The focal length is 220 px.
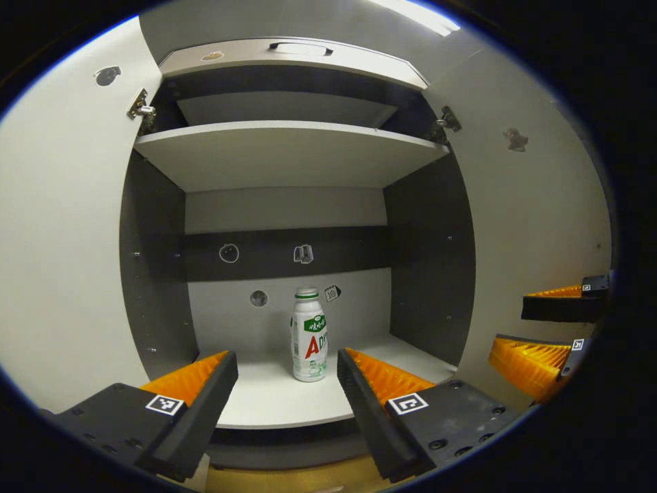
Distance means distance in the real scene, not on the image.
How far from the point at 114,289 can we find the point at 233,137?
10.39 inches

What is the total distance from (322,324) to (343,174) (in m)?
0.341

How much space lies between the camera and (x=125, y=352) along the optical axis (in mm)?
129

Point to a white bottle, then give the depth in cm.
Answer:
[309,335], 33.4 cm

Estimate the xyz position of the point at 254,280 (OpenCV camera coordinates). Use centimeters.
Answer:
(-16.2, 8.6, 45.7)

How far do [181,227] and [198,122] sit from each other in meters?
0.294

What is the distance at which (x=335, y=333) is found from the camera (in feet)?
1.671

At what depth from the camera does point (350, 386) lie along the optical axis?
0.116 meters

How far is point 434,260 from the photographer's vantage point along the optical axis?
40.5 cm

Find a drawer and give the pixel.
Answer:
(301,49)

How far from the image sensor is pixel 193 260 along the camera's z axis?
41.6 cm

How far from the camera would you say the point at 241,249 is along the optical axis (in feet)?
1.484

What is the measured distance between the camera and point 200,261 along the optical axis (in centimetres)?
42.2

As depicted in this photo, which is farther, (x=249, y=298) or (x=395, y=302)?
(x=395, y=302)

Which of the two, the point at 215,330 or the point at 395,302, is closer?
the point at 215,330

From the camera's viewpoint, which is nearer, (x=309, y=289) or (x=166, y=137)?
(x=166, y=137)

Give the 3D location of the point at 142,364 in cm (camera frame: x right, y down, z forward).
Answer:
(-23.0, 17.9, 16.6)

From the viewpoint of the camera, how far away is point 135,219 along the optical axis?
21.2 cm

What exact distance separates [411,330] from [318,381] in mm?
254
